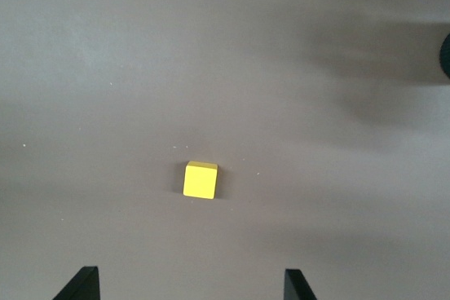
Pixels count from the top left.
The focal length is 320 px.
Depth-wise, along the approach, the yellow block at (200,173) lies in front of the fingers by 342 mm.
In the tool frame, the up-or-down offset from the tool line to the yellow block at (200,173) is 2 mm up.
